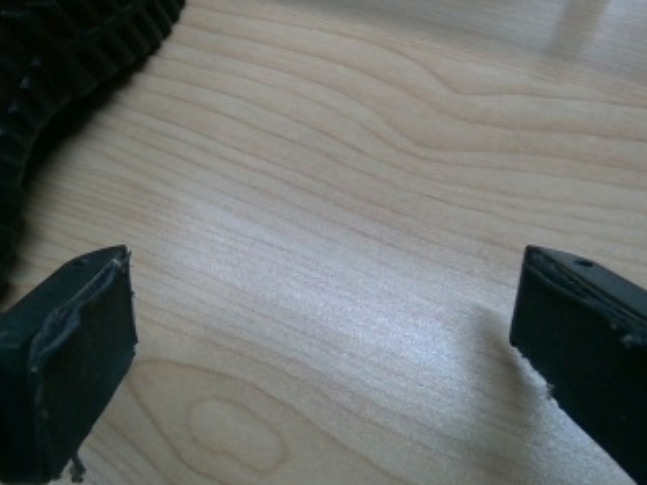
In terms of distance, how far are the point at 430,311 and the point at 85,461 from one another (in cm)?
9.1

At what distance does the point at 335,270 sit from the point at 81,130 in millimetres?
102

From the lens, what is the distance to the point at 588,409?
0.078 metres

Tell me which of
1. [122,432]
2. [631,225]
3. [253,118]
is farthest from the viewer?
[253,118]

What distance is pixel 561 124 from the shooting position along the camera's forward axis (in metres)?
0.140

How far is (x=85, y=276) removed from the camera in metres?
0.074

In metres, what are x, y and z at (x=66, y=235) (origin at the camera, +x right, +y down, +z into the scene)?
(-0.078, -0.002, 0.129)

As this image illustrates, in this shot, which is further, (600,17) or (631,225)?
(600,17)

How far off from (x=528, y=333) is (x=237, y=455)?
6.8cm

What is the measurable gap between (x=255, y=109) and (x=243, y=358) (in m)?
0.083

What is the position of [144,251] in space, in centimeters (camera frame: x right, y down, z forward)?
(-5.2, 0.3, 12.5)

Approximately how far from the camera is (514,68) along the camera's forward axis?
15.1 centimetres

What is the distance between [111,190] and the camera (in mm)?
136

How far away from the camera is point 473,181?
0.132m

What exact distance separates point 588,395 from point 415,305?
1.76 inches

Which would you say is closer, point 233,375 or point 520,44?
point 233,375

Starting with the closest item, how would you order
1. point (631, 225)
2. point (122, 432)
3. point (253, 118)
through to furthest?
point (122, 432) → point (631, 225) → point (253, 118)

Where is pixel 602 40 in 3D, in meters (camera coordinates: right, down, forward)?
(0.092, -0.067, 0.155)

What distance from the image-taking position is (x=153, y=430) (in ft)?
0.340

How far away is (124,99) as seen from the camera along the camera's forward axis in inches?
6.02

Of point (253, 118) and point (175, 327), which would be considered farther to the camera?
point (253, 118)

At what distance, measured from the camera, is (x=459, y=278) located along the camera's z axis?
11.9 cm

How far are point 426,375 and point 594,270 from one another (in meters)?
0.044
